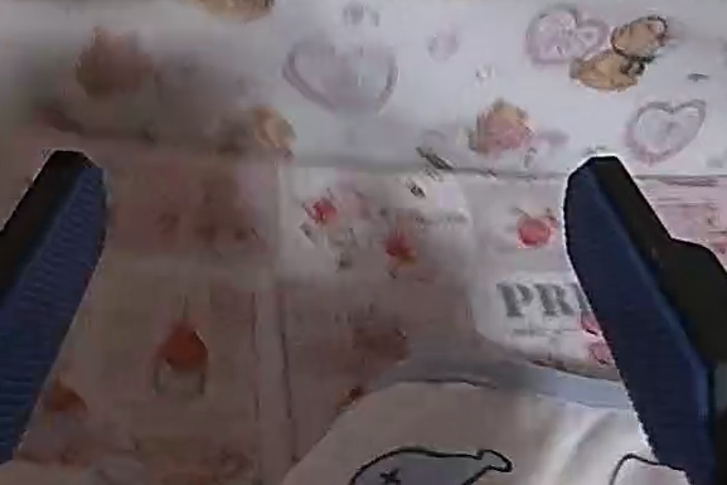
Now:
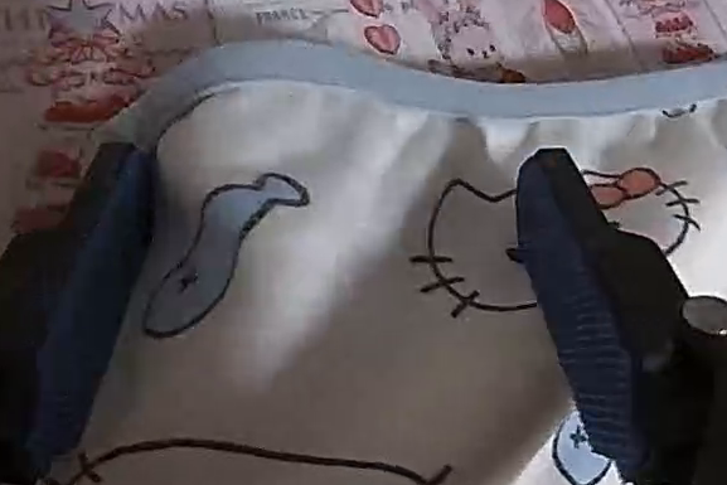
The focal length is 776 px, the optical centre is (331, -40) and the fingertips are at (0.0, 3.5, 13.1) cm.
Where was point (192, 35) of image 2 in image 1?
[459, 343]
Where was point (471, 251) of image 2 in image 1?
out of view
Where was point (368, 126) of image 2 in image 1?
[562, 419]
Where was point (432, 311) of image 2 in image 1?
out of view
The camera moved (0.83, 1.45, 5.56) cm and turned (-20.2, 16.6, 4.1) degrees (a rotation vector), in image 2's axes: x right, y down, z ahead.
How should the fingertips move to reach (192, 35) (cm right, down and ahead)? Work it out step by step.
Match in image 1: (459, 343)
Lens distortion: too large to triangulate
Estimated depth ~ 15.2 cm
Right of the camera = (x - centre x) * depth / focal length = (192 - 331) * 15.2 / 776 = -2.7 cm
Down from the camera = (y - centre y) * depth / focal length = (35 - (-40)) * 15.2 / 776 = 1.5 cm
From the fingertips = (right, down, depth) - fingertips = (-2.7, 1.5, 15.2) - (0.0, 3.5, 13.1) = (-2.7, -2.0, 2.1) cm
Between the fingers? no
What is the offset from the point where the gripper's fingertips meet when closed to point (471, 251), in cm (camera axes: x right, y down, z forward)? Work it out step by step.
Match in image 1: out of view, so can't triangulate
Estimated depth ~ 12.8 cm
Right of the camera ~ 2.5 cm
Down from the camera ~ 5.1 cm
From the fingertips = (right, down, depth) - fingertips = (2.5, 5.1, 12.8) - (0.0, 3.5, 13.1) = (2.5, 1.6, -0.3) cm
Between the fingers? maybe
